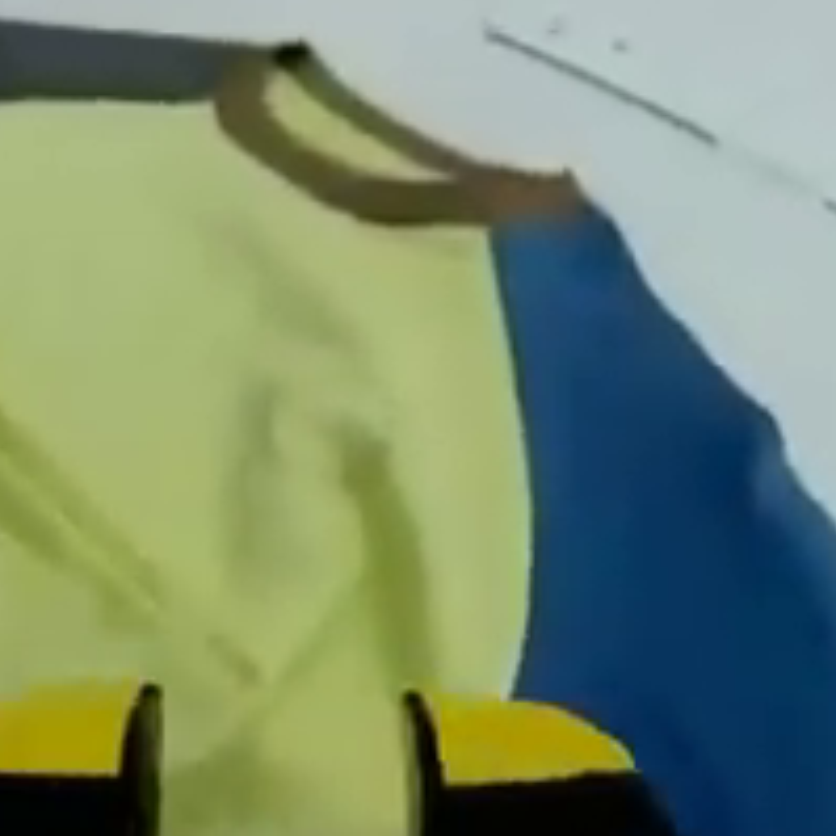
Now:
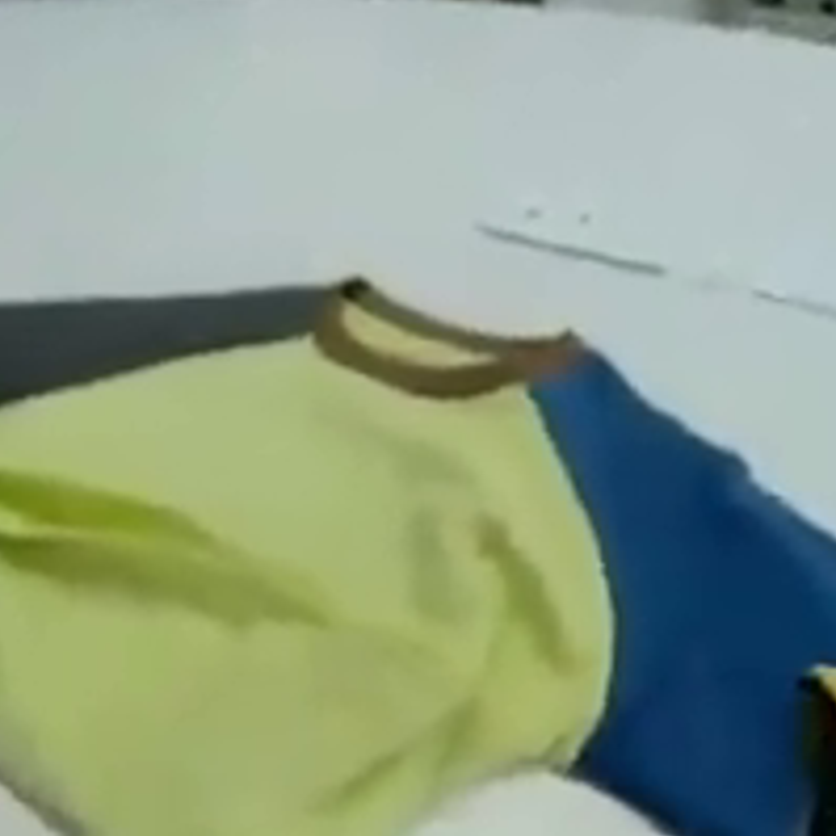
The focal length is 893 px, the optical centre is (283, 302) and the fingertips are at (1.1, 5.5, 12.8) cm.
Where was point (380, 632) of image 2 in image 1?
[137, 561]
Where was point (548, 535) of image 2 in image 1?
[456, 466]
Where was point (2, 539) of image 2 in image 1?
out of view
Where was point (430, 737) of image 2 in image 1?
[198, 776]
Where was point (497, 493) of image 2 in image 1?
[394, 381]
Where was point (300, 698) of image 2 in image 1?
out of view
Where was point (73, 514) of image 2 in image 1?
out of view
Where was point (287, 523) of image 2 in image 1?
[64, 356]
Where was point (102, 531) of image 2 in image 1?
out of view
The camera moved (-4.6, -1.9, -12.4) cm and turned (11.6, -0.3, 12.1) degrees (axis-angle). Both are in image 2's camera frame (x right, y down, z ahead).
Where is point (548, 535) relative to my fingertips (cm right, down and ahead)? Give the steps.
Match in image 1: (456, 466)
Lens distortion: too large to triangulate
Depth ≈ 30.2 cm
Right of the camera ≈ 9.5 cm
Down from the camera ≈ 8.4 cm
From the fingertips = (right, down, depth) − fingertips = (9.5, 8.4, 30.2) − (1.1, 5.5, 12.8) = (8.4, 2.9, 17.4) cm
Between the fingers? no
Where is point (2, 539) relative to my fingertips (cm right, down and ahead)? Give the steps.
Match in image 1: out of view, so can't triangulate
Depth ≈ 32.8 cm
Right of the camera ≈ -11.0 cm
Down from the camera ≈ 9.3 cm
From the fingertips = (right, down, depth) − fingertips = (-11.0, 9.3, 32.8) − (1.1, 5.5, 12.8) = (-12.1, 3.8, 20.0) cm
Between the fingers? no
